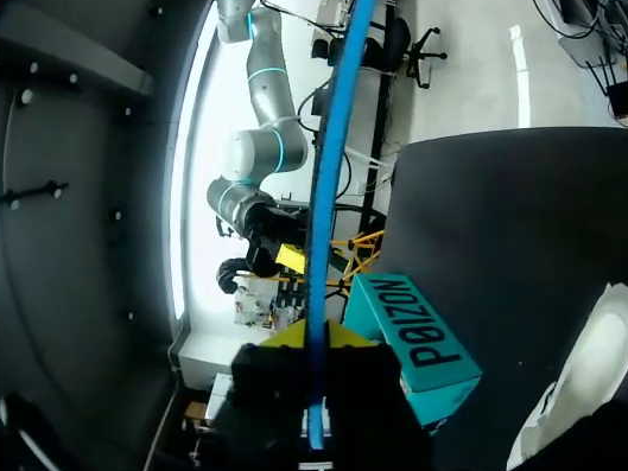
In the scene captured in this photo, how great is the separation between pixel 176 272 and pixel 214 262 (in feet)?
1.874

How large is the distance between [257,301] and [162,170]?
7.319 ft

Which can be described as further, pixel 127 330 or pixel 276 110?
pixel 127 330

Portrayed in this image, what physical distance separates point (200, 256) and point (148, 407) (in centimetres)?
234.2

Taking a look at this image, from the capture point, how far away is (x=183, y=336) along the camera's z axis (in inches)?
128.73

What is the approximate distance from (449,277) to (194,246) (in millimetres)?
3371

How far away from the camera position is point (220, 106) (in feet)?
8.875

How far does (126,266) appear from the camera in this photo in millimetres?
2575

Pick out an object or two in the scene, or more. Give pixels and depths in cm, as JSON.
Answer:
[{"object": "insole", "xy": [327, 191], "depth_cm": 7.7}]

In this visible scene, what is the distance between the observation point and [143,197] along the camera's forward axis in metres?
2.703

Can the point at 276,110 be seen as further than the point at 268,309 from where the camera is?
No

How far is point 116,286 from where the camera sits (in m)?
2.376

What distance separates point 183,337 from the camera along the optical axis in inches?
128.60

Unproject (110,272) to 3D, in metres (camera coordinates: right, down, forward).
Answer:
(-2.474, 0.456, 2.284)

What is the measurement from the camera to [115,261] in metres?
2.374

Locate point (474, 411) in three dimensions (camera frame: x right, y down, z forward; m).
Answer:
(0.290, 0.318, 0.296)

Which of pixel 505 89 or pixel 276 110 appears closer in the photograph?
pixel 276 110

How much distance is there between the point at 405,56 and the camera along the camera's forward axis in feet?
5.874
